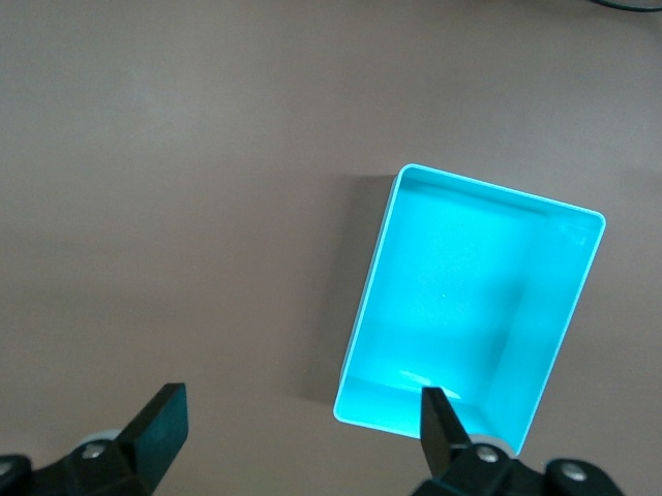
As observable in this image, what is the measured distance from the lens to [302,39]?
51.0cm

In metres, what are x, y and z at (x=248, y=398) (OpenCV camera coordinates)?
(-0.126, 0.222, 0.595)

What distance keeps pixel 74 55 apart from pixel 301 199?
13.67 inches

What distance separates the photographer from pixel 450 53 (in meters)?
0.51

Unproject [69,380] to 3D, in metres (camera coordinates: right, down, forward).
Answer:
(-0.394, 0.196, 0.592)

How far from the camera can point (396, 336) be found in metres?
0.58

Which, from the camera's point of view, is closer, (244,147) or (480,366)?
(244,147)

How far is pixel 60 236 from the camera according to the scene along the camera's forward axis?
0.56 meters

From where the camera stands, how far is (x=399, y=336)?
0.58 meters

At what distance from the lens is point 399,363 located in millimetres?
586

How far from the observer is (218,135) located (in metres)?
0.53

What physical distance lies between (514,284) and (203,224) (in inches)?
17.43

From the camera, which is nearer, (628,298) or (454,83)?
(454,83)

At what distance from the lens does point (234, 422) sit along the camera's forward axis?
1.973 feet

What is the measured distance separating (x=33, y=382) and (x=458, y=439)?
27.43 inches

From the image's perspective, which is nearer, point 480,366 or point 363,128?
point 363,128

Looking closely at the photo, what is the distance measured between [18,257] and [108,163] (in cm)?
19.2

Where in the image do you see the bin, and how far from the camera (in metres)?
(497, 192), 0.479 metres
